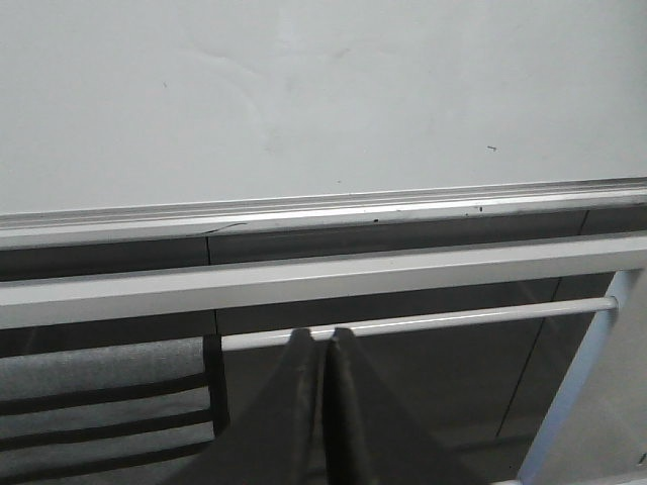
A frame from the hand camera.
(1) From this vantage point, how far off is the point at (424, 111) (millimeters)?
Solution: 255 mm
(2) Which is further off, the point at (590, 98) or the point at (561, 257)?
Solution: The point at (561, 257)
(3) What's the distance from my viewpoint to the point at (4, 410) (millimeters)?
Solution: 318 mm
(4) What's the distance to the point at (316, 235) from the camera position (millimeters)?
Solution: 291 mm
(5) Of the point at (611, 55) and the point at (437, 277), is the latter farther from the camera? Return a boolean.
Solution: True
